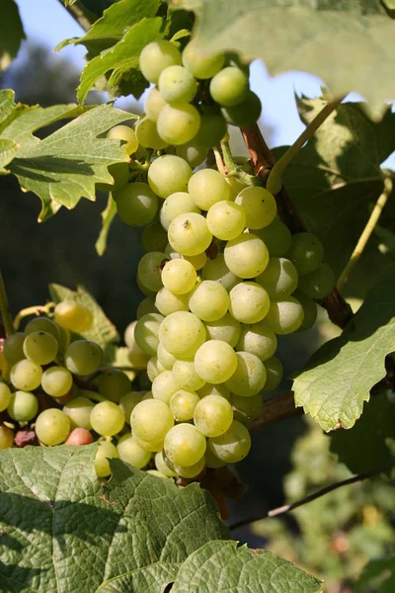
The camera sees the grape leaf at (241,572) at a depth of 32.6 cm.
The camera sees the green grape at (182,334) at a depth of 34.1 cm.
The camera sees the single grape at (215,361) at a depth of 33.5 cm.
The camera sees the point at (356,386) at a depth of 33.5 cm.
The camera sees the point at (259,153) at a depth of 34.3 cm.
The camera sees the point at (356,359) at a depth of 34.3 cm.
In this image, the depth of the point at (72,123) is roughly 36.2 cm.
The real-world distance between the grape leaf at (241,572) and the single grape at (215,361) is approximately 6.8 cm.
